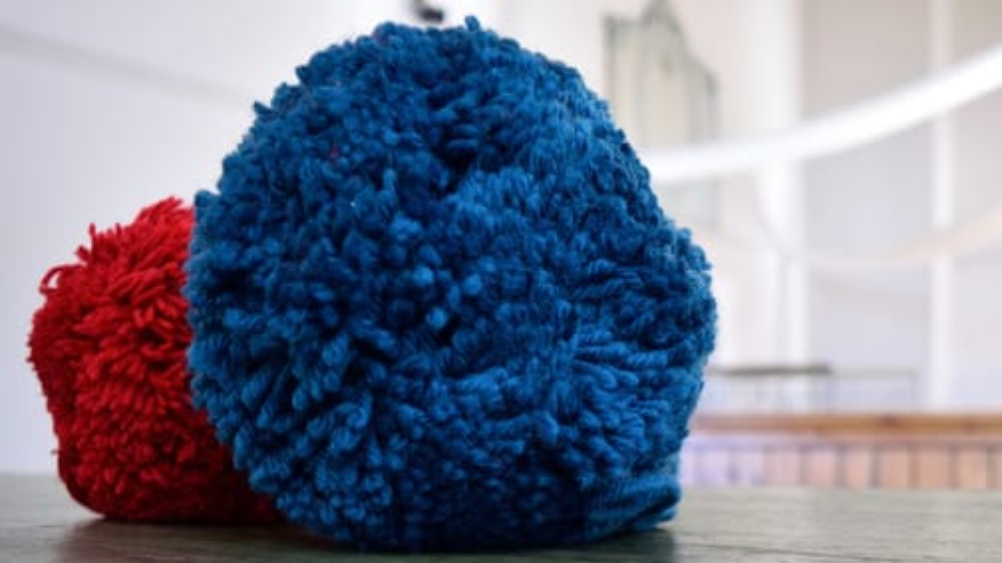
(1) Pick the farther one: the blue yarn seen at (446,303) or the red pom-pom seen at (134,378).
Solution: Between the blue yarn seen at (446,303) and the red pom-pom seen at (134,378), the one lying at greater depth is the red pom-pom.
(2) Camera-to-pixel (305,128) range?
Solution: From where the picture was taken, pixel (305,128) is about 31.2 centimetres away.
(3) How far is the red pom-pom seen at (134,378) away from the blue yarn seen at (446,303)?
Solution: Straight-line distance, the red pom-pom seen at (134,378) to the blue yarn seen at (446,303): 9.1 centimetres.
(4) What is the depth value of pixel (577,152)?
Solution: Judging by eye, pixel (577,152) is 31.9 centimetres from the camera.
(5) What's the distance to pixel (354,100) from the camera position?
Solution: In camera coordinates, pixel (354,100) has a depth of 31.2 centimetres.
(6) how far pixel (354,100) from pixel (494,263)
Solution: The 3D distance between pixel (354,100) and pixel (494,263) comes to 3.9 centimetres.
